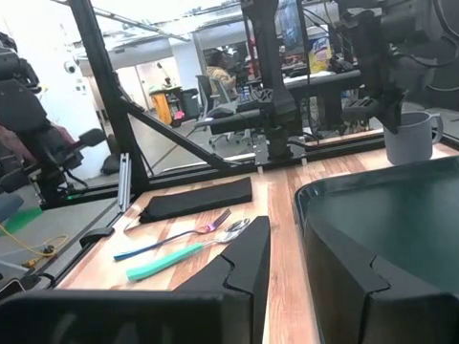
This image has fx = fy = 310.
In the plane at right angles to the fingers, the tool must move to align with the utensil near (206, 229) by 10 cm left and 22 cm down.
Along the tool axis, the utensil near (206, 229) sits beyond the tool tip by 37 cm.
